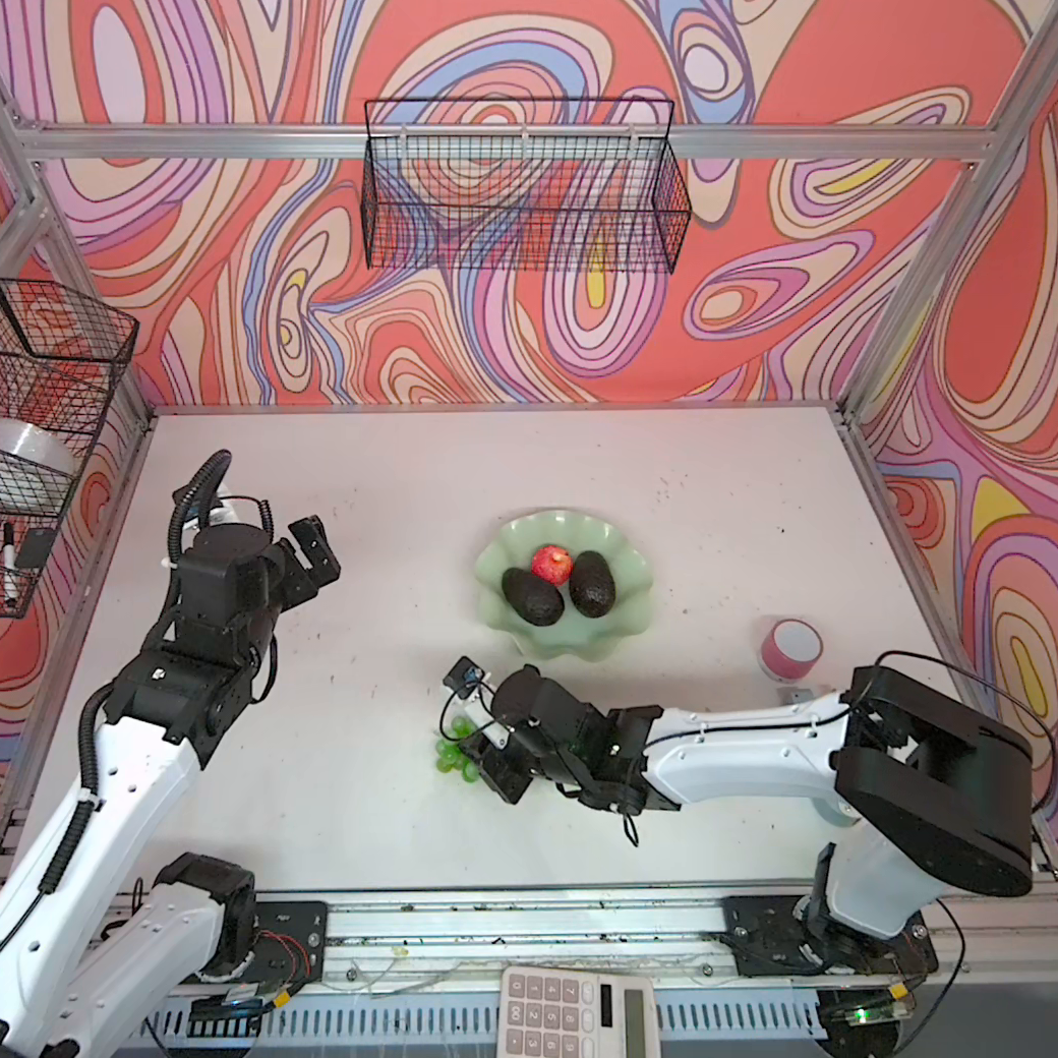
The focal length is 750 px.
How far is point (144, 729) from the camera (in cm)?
50.6
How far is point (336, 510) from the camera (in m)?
1.10
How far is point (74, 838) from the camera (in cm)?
44.8
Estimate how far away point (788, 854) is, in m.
0.82
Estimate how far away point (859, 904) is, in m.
0.61
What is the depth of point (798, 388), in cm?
128.0
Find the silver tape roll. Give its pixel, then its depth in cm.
(45, 455), 74.8 cm
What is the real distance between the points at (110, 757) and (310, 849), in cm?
38.7
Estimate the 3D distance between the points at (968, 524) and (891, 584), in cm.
12.5
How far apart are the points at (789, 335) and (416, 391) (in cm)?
60.9
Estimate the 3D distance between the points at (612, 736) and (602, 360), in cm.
69.8
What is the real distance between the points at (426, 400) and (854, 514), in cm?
69.2
